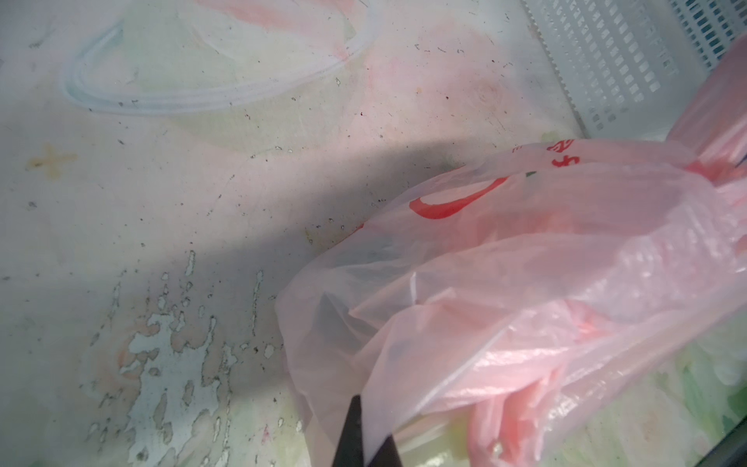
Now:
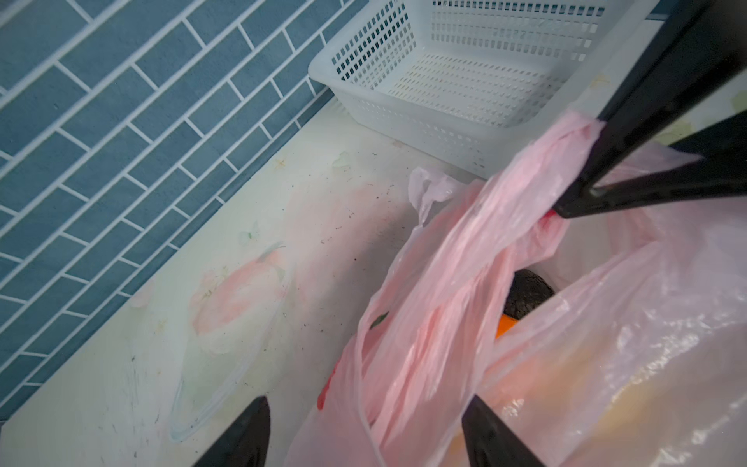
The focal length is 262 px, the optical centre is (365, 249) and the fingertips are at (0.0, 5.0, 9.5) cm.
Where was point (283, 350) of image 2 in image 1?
[321, 118]
